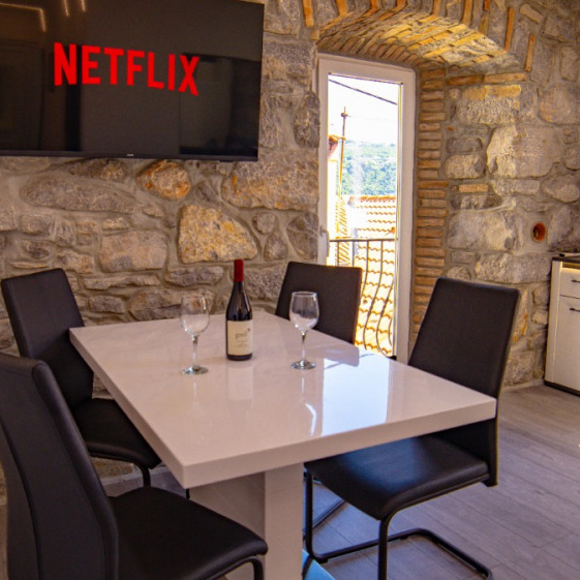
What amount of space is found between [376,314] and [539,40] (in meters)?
1.96

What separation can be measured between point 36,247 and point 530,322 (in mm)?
2965

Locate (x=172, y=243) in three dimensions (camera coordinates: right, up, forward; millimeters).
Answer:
(-518, 205, 2781)

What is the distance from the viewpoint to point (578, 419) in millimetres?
3484

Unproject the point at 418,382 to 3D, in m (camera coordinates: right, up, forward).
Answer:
(0.34, -0.24, 1.65)

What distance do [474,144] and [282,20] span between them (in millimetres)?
1605

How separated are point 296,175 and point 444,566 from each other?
1801mm

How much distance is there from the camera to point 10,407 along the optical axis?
1.08 meters

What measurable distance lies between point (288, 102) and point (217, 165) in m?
0.48

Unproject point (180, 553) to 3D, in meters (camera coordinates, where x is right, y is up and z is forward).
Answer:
(-0.23, -0.56, 1.33)

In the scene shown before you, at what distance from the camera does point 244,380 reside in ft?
5.32

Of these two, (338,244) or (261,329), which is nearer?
(261,329)

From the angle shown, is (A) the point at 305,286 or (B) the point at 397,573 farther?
(A) the point at 305,286

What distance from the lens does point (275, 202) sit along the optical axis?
299 centimetres

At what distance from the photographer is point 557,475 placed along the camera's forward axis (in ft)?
9.21

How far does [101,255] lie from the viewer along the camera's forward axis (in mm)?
2634

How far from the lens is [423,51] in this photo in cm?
369

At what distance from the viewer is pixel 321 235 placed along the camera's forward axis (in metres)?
3.67

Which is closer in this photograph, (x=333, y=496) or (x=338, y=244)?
(x=333, y=496)

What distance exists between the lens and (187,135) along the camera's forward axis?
2.67 m

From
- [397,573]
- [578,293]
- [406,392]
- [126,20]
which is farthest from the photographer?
[578,293]

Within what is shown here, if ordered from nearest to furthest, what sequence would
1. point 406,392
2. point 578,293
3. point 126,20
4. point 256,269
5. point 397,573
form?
point 406,392
point 397,573
point 126,20
point 256,269
point 578,293

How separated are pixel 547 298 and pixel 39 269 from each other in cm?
304
